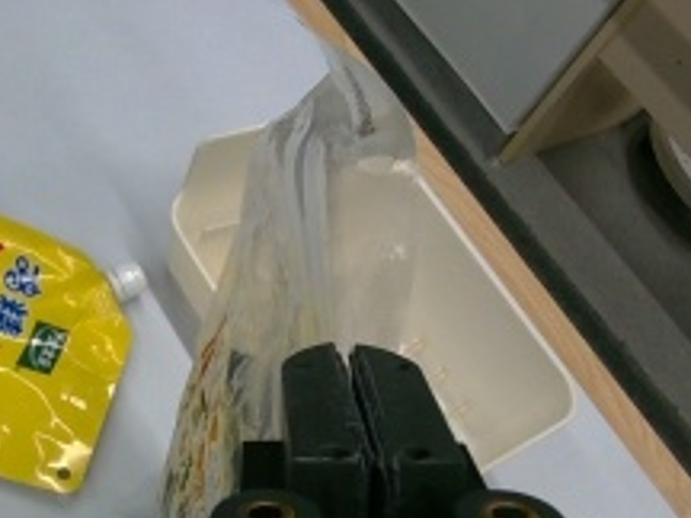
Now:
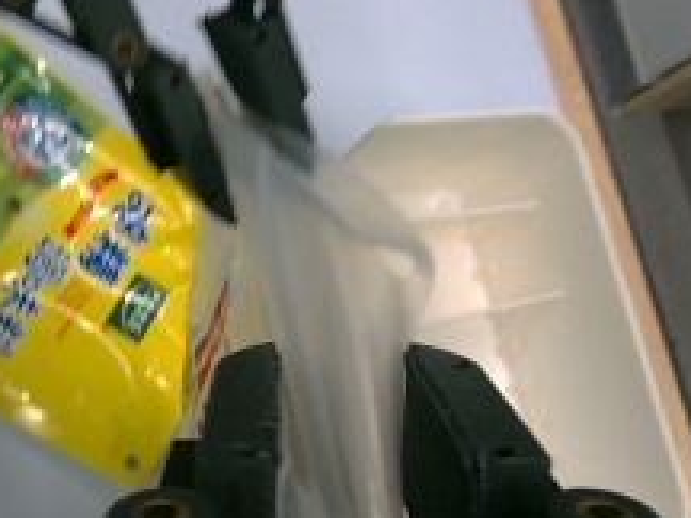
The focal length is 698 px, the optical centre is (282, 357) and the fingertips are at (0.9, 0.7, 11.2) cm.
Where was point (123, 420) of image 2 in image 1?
[48, 440]
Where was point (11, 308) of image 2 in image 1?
out of view
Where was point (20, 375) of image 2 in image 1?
out of view
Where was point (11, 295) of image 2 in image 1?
out of view
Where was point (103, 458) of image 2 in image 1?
[38, 475]
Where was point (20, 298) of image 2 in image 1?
out of view
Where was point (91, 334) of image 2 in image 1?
[6, 376]
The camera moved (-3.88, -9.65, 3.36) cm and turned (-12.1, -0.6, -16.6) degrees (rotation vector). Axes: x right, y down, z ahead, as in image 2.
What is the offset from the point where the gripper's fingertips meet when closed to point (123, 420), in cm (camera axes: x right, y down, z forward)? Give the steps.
Match in image 1: (48, 440)
Lens distortion: small
Corrected for the turn = (48, 440) rotated by (12.1, 0.6, 16.6) degrees = (62, 224)
Parallax in y = 224 - 420 = -196 px
Pixels from centre = 224 - 357 = -133 px
Depth = (focal length * move down - pixels from centre * move ahead) / parallax = (698 * (-9.65) - (-133) * 3.36) / (-196) = (-6735.7 - (-446.88)) / (-196) = -6288.82 / (-196) = 32.1 cm
Right of the camera = (x - centre x) * depth / focal length = (123 - 282) * 32.1 / 698 = -7.3 cm
Down from the camera = (y - centre y) * depth / focal length = (420 - 357) * 32.1 / 698 = 2.9 cm
From the fingertips = (right, down, depth) - fingertips = (-7.3, 2.9, 32.1) - (0.9, 0.7, 11.2) = (-8.2, 2.2, 20.9) cm
Between the fingers? no
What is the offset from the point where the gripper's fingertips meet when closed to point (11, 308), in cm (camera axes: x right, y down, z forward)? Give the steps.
Match in image 1: out of view, so can't triangulate
Depth by eye: about 31.3 cm
Right of the camera = (x - centre x) * depth / focal length = (11 - 282) * 31.3 / 698 = -12.2 cm
Down from the camera = (y - centre y) * depth / focal length = (308 - 357) * 31.3 / 698 = -2.2 cm
From the fingertips = (right, down, depth) - fingertips = (-12.2, -2.2, 31.3) - (0.9, 0.7, 11.2) = (-13.1, -2.9, 20.1) cm
Between the fingers? no
